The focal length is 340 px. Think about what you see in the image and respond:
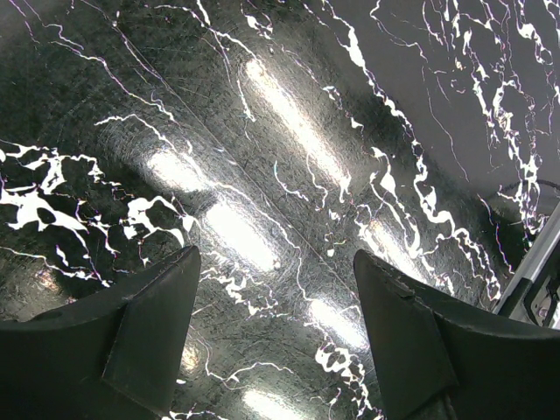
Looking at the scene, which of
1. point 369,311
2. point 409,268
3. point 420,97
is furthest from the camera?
point 409,268

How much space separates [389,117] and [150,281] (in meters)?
0.244

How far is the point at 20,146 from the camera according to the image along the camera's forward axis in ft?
0.544

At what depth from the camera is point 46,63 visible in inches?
6.52

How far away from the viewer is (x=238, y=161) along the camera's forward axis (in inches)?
8.79

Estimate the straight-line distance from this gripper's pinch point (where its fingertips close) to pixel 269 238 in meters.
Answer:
0.096

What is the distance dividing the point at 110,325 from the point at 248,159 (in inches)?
6.55

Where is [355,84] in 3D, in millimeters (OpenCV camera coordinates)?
(57, -98, 260)

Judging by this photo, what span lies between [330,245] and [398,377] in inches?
7.00

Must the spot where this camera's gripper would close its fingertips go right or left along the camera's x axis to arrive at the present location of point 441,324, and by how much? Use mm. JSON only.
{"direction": "right", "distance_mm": 37}

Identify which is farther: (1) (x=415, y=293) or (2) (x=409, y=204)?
(2) (x=409, y=204)

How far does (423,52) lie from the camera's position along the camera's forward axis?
28.9 centimetres

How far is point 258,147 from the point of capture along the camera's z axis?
22.9 cm

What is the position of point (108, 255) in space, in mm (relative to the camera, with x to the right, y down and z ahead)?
(-98, 24, 194)

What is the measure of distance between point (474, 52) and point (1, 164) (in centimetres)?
38.1

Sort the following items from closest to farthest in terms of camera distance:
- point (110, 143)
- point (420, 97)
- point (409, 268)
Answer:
point (110, 143) → point (420, 97) → point (409, 268)

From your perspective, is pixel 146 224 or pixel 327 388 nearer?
pixel 146 224

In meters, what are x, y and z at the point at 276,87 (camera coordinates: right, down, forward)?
(-0.003, -0.084, 0.228)

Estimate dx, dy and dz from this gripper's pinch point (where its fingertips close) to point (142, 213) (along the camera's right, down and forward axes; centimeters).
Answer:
(-7.9, -1.9, 5.0)

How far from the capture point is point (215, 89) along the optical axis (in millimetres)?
208

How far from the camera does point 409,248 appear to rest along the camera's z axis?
0.322 metres

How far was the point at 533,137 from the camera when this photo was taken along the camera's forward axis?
0.401 meters

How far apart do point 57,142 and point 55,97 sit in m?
0.022

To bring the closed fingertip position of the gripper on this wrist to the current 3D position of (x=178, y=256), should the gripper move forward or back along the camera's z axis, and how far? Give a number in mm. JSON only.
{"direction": "back", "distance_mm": 20}

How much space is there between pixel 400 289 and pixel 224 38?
0.592ft

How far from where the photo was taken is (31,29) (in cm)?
16.1
